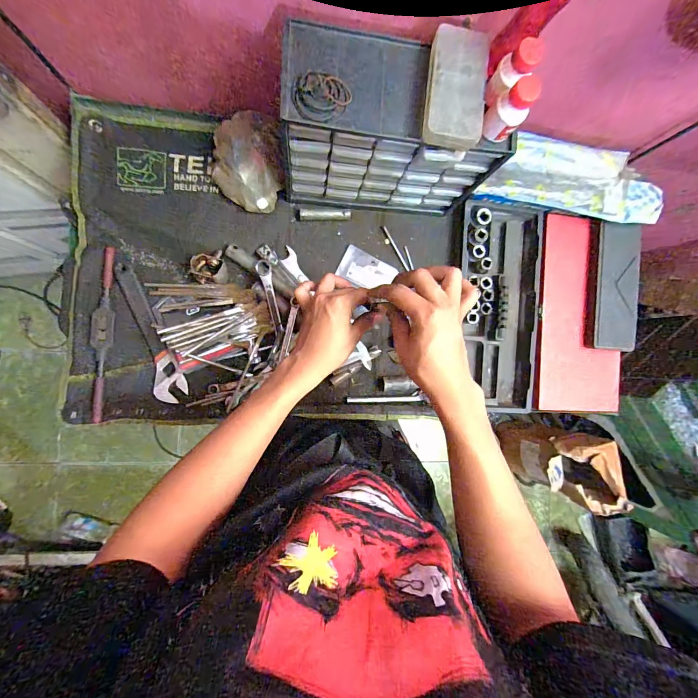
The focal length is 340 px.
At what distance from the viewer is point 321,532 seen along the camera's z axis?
0.924 feet

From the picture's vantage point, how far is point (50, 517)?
3.797 feet

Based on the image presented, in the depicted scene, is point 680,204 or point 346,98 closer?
point 346,98

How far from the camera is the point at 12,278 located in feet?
3.679

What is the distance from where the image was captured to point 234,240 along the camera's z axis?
0.572 metres

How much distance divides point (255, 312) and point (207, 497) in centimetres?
30.0

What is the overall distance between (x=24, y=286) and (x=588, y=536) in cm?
237.8

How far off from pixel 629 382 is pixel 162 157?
4.340 feet

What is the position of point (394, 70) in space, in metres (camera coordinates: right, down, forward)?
(0.055, -0.336, 0.406)

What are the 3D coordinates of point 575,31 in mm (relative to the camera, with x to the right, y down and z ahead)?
(371, -520, 551)

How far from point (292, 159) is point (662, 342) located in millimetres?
1261

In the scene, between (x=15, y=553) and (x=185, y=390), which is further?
(x=15, y=553)

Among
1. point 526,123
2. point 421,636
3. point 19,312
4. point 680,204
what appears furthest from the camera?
point 19,312

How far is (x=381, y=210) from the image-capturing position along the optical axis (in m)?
0.612

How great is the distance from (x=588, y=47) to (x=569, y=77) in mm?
43

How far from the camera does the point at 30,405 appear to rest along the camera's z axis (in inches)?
46.62

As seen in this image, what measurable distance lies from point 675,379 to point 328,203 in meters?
1.055

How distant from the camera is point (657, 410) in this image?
3.163 feet

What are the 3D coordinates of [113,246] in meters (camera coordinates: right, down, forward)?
(-0.381, -0.166, 0.545)

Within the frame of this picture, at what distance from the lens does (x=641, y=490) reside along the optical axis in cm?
113.9

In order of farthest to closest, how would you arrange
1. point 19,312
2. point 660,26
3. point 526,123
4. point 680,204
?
point 19,312, point 680,204, point 526,123, point 660,26

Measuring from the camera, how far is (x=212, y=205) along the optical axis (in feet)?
1.842
